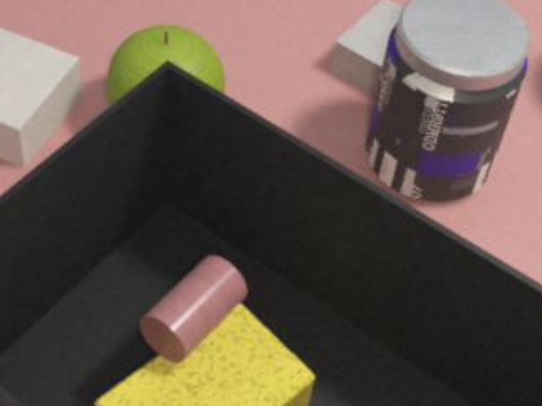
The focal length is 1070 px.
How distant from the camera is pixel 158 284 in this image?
2.053 ft

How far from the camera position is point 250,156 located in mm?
578

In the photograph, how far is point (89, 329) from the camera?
603mm

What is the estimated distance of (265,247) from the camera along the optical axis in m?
0.626

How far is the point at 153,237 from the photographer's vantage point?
2.121 feet

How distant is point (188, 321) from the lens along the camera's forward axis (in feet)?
1.753

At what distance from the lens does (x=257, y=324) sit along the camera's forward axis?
569mm

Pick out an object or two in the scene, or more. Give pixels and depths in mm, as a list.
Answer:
- cylinder [193,309]: 538 mm
- jar [447,93]: 607 mm
